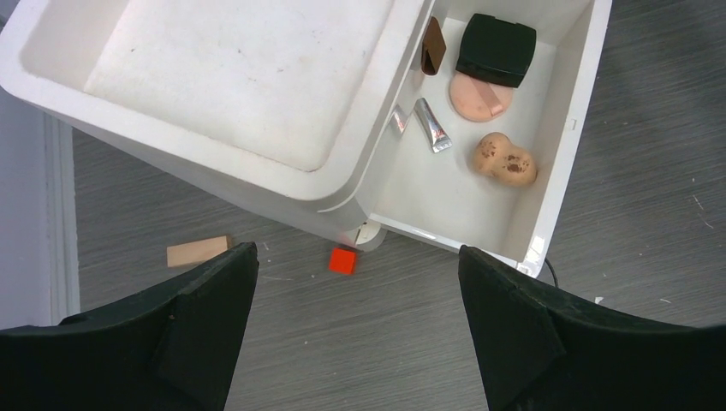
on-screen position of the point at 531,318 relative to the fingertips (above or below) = below
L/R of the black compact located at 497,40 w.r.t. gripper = right
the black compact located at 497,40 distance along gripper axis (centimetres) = 25.4
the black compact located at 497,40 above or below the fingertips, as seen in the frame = above
